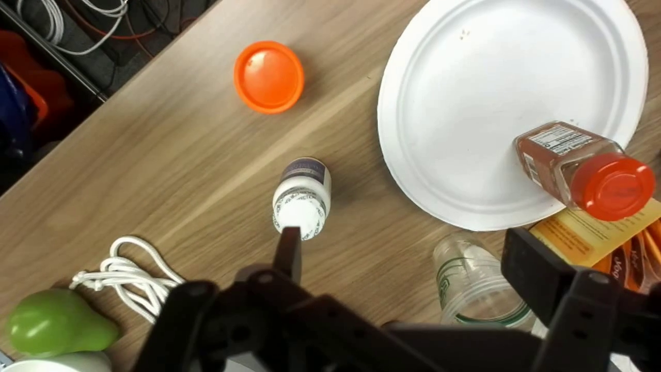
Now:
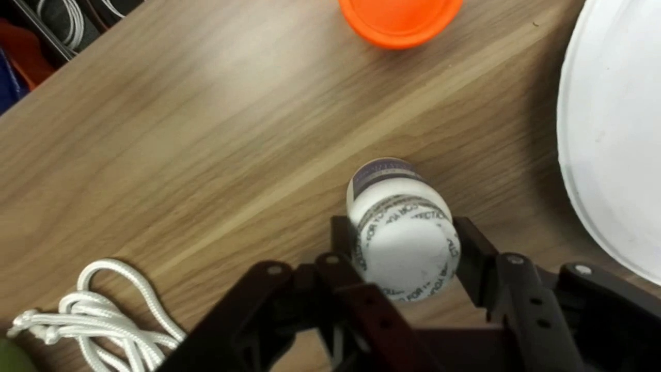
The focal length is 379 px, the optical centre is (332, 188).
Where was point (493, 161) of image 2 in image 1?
[357, 159]
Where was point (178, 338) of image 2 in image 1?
[178, 281]
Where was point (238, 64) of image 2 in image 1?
[193, 112]
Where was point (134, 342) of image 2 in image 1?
[150, 285]
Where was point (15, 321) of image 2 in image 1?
[74, 278]
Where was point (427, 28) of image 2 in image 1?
[286, 103]
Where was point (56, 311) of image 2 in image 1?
[98, 270]
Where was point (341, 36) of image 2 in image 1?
hidden
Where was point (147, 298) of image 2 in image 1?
[155, 258]
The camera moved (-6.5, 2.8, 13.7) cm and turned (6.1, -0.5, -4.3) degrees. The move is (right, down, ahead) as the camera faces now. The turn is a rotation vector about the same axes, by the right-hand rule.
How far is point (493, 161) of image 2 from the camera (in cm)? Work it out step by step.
Same point in image 1: (357, 159)
Lens distortion: small
With the camera's turn undone = (357, 159) rotated by (-6.1, 0.5, 4.3) degrees = (361, 201)
Shift in x = 361 - 493 = -132 px
Pixels from centre = 361 - 332 = 29 px
Depth = (focal length * move right - pixels from centre * move ahead) / shift = (379 * (-6.5) - 29 * 13.7) / (-132) = (-2463.5 - 397.3) / (-132) = -2860.8 / (-132) = 21.7 cm
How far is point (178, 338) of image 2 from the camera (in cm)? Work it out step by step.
Same point in image 1: (178, 281)
Lens distortion: small
With the camera's turn undone = (178, 281) rotated by (-6.1, 0.5, 4.3) degrees = (169, 312)
Shift in y = 312 - 338 = -26 px
Pixels from centre = 312 - 188 = 124 px
Depth = (focal length * move down - pixels from centre * move ahead) / shift = (379 * 2.8 - 124 * 13.7) / (-26) = (1061.2 - 1698.8) / (-26) = -637.6 / (-26) = 24.5 cm
